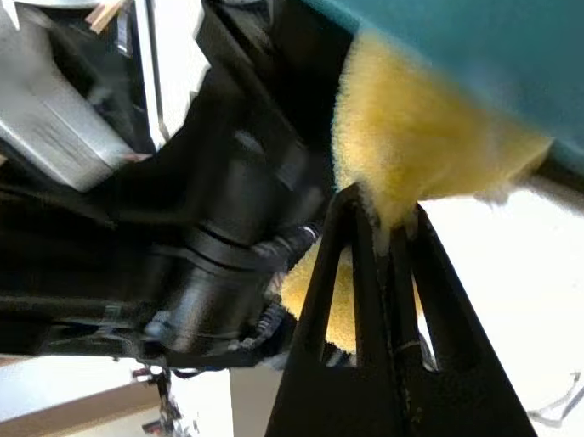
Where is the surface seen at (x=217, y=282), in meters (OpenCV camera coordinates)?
(-0.031, 0.027, 0.226)

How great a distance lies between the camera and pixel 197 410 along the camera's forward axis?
1811 mm

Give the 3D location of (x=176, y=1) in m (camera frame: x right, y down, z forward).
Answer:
(-0.210, -0.395, 1.015)

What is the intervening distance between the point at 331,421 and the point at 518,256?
0.31m

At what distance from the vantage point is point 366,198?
111 millimetres

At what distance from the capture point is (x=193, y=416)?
6.151 ft

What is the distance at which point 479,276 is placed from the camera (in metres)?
0.39

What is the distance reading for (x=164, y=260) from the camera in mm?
221

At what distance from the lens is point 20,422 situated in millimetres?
3847

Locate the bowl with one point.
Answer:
(484, 3)

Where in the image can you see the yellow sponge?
[412, 131]

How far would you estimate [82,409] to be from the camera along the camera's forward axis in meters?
3.92

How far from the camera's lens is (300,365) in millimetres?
84
